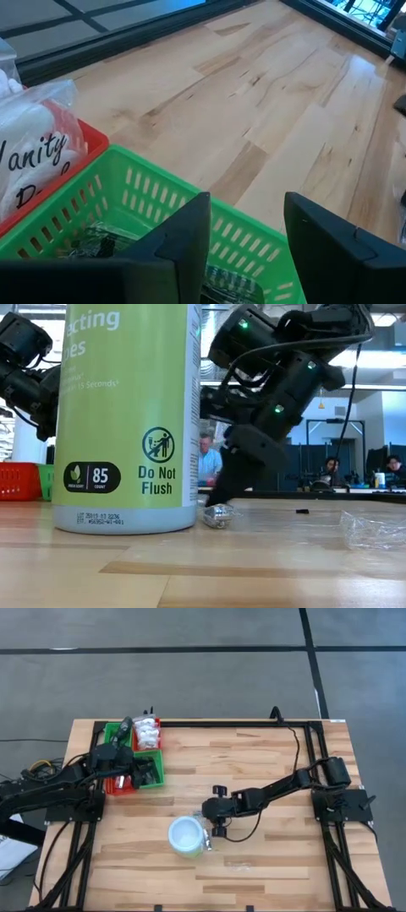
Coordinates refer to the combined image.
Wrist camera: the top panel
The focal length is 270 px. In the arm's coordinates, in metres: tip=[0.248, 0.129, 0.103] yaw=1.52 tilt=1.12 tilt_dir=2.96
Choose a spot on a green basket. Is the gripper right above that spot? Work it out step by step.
Green basket: at (157, 207)
Going straight down, the gripper lands at: (196, 292)
Gap right in the picture ≈ -0.038 m
Gap up in the picture ≈ 0.045 m
Picture right, in the arm's axes = (cos(yaw), sin(yaw)) = (cos(1.52), sin(1.52)) = (0.051, 0.999)
Picture up, in the arm's axes = (-sin(yaw), cos(yaw)) = (-0.999, 0.051)
Move = gap right × picture right + gap up × picture up = -0.038 × (0.051, 0.999) + 0.045 × (-0.999, 0.051) = (-0.047, -0.036) m
New position = tip + move = (0.248, 0.129) + (-0.047, -0.036) = (0.201, 0.093) m
Distance to move = √((-0.047)² + (-0.036)²) = 0.059 m
Lined up (within 0.02 m)? 0.059 ≥ 0.02, so no
